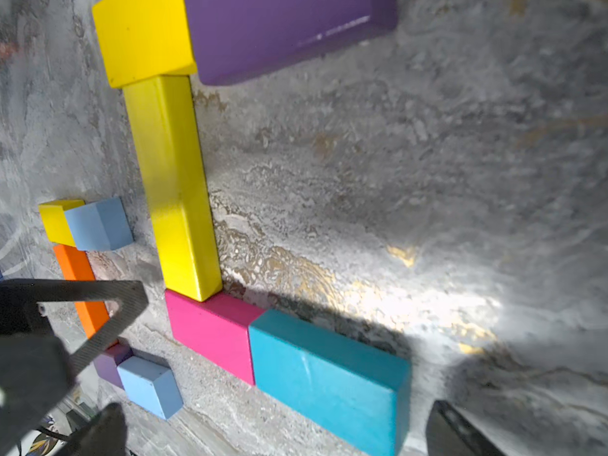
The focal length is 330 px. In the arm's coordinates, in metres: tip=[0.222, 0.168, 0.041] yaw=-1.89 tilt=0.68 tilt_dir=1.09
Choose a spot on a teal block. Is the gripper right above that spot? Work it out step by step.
Teal block: pixel (325, 374)
Going straight down, the gripper lands at: (324, 374)
Offset right in the picture ≈ 0.001 m
Offset up in the picture ≈ 0.000 m
Picture right, in the arm's axes = (cos(yaw), sin(yaw)) = (cos(-1.89), sin(-1.89)) = (-0.314, -0.949)
Picture up, in the arm's axes = (-sin(yaw), cos(yaw)) = (0.949, -0.314)
Move = offset right × picture right + offset up × picture up = 0.001 × (-0.314, -0.949) + 0.000 × (0.949, -0.314) = (0.000, -0.001) m
New position = tip + move = (0.222, 0.168) + (0.000, -0.001) = (0.222, 0.167) m
Length of the move = √(0.000² + (-0.001)²) = 0.001 m
Lined up (within 0.02 m)? 0.001 < 0.02, so yes
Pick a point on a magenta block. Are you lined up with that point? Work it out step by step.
Magenta block: pixel (210, 324)
Going straight down, the gripper lands at: (324, 374)
Offset right in the picture ≈ -0.059 m
Offset up in the picture ≈ -0.008 m, after correcting for the viewing angle (in raw pixels, the point is above the landing spot)
Picture right, in the arm's axes = (cos(yaw), sin(yaw)) = (cos(-1.89), sin(-1.89)) = (-0.314, -0.949)
Picture up, in the arm's axes = (-sin(yaw), cos(yaw)) = (0.949, -0.314)
Move = offset right × picture right + offset up × picture up = -0.059 × (-0.314, -0.949) + (-0.008) × (0.949, -0.314) = (0.011, 0.059) m
New position = tip + move = (0.222, 0.168) + (0.011, 0.059) = (0.233, 0.227) m
Length of the move = √(0.011² + 0.059²) = 0.060 m
Lined up (within 0.02 m)? 0.060 ≥ 0.02, so no
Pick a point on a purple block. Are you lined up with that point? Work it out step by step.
Purple block: pixel (279, 5)
Going straight down, the gripper lands at: (324, 374)
Offset right in the picture ≈ -0.018 m
Offset up in the picture ≈ 0.103 m
Picture right, in the arm's axes = (cos(yaw), sin(yaw)) = (cos(-1.89), sin(-1.89)) = (-0.314, -0.949)
Picture up, in the arm's axes = (-sin(yaw), cos(yaw)) = (0.949, -0.314)
Move = offset right × picture right + offset up × picture up = -0.018 × (-0.314, -0.949) + 0.103 × (0.949, -0.314) = (0.103, -0.015) m
New position = tip + move = (0.222, 0.168) + (0.103, -0.015) = (0.325, 0.153) m
Length of the move = √(0.103² + (-0.015)²) = 0.104 m
Lined up (within 0.02 m)? 0.104 ≥ 0.02, so no
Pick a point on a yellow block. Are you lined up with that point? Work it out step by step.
Yellow block: pixel (161, 113)
Going straight down, the gripper lands at: (324, 374)
Offset right in the picture ≈ -0.078 m
Offset up in the picture ≈ 0.076 m
Picture right, in the arm's axes = (cos(yaw), sin(yaw)) = (cos(-1.89), sin(-1.89)) = (-0.314, -0.949)
Picture up, in the arm's axes = (-sin(yaw), cos(yaw)) = (0.949, -0.314)
Move = offset right × picture right + offset up × picture up = -0.078 × (-0.314, -0.949) + 0.076 × (0.949, -0.314) = (0.097, 0.050) m
New position = tip + move = (0.222, 0.168) + (0.097, 0.050) = (0.319, 0.218) m
Length of the move = √(0.097² + 0.050²) = 0.109 m
Lined up (within 0.02 m)? 0.109 ≥ 0.02, so no
